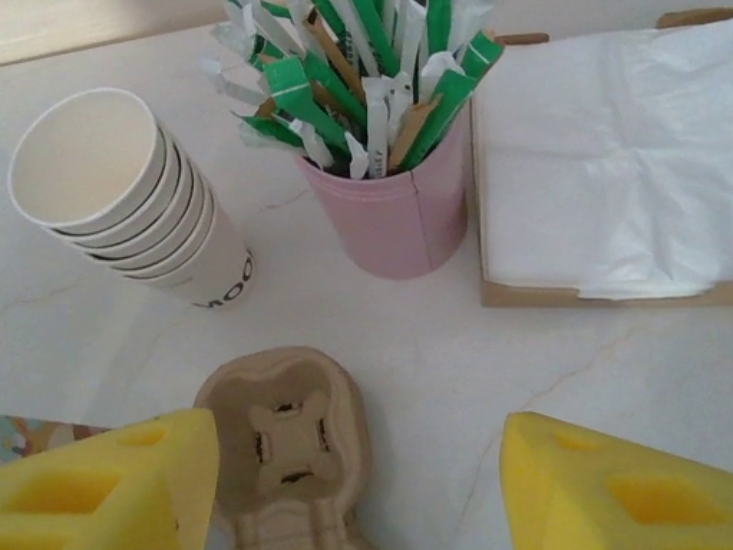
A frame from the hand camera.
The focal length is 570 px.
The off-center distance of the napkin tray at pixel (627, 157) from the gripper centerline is 0.190 metres to the right.
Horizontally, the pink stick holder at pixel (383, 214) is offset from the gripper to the right.
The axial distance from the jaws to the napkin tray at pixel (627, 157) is 0.311 metres.
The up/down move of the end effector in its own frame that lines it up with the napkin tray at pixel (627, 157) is 0.056 metres down.
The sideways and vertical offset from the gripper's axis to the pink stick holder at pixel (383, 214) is 0.015 metres to the right and 0.068 metres down.
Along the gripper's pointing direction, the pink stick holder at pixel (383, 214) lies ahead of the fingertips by 0.237 metres.
